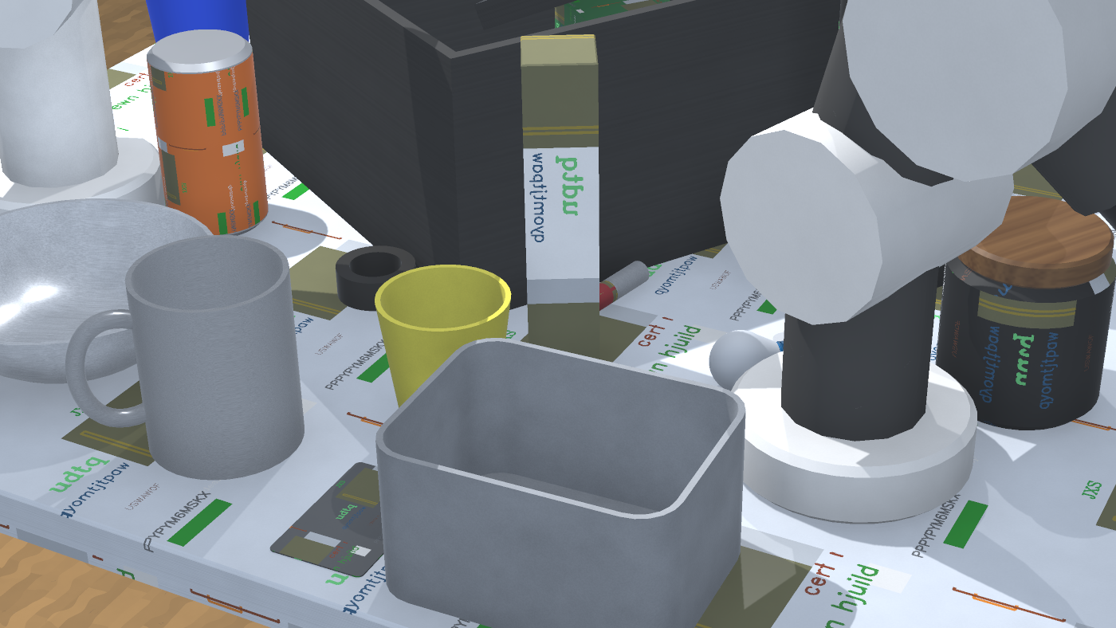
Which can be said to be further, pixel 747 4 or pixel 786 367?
pixel 747 4

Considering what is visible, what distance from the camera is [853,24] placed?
0.737m

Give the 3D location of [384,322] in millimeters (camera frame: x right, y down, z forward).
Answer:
(-90, 4, 1011)

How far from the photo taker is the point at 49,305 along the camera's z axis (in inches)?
46.35

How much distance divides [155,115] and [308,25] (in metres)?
0.112

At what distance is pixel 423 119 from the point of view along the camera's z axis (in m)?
1.130

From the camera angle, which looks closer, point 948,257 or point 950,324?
point 948,257

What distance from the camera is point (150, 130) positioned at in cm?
141.2

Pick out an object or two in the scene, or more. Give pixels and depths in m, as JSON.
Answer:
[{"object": "can", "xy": [209, 128], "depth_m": 1.219}, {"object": "battery", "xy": [622, 283], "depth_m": 1.178}]

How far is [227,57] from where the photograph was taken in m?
1.209

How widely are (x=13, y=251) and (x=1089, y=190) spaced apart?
2.279 feet

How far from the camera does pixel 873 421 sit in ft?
3.210

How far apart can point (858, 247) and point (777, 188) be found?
0.051 metres

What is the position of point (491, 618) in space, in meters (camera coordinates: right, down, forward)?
(-0.031, 0.142, 0.912)

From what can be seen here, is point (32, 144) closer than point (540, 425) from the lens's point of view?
No

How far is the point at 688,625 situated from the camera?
902mm

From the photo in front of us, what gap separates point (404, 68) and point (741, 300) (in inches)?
9.70

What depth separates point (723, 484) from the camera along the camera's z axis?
908 millimetres
